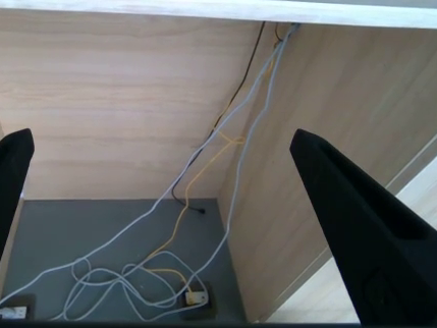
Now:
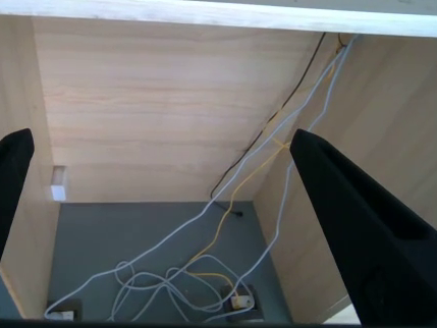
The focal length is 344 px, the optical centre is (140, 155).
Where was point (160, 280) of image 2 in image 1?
[115, 276]
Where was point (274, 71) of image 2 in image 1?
[218, 67]
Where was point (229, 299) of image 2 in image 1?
[183, 295]
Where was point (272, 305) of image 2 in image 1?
[226, 300]
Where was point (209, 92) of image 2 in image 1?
[156, 88]
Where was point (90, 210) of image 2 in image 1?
[52, 206]
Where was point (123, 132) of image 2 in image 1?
[76, 129]
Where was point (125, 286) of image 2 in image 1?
[80, 282]
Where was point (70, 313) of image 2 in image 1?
[23, 308]
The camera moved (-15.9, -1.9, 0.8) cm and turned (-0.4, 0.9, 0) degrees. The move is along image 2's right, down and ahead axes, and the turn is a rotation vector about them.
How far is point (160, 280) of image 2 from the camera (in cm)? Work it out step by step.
Match in image 1: (115, 276)
Lens distortion: small
Corrected for the turn = (115, 276) rotated by (0.4, -0.9, 0) degrees = (110, 273)
Disparity in x = 110 − 160 = -50 px
Pixels from centre = 110 − 140 = -30 px
Depth = (focal length × move right − pixels from centre × move ahead) / disparity = (344 × (-15.9) − (-30) × 0.8) / (-50) = (-5469.6 − (-24)) / (-50) = -5445.6 / (-50) = 108.9 cm
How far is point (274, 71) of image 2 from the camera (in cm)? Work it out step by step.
Match in image 1: (218, 67)
Lens distortion: small
Corrected for the turn = (218, 67) rotated by (0.4, -0.9, 0) degrees = (212, 65)
Disparity in x = 212 − 274 = -62 px
Pixels from centre = 212 − 140 = 72 px
Depth = (focal length × move right − pixels from centre × move ahead) / disparity = (344 × (-15.9) − 72 × 0.8) / (-62) = (-5469.6 − 57.6) / (-62) = -5527.2 / (-62) = 89.1 cm
